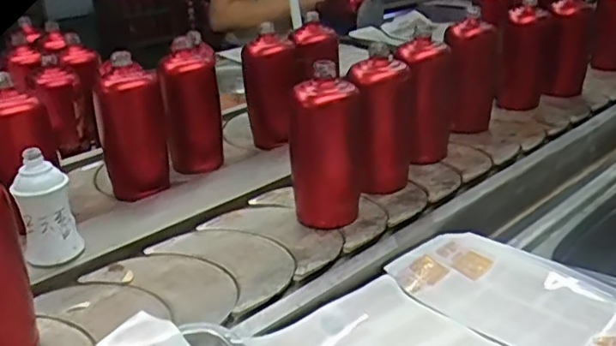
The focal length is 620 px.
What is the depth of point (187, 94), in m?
0.901
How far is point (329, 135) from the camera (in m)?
0.721
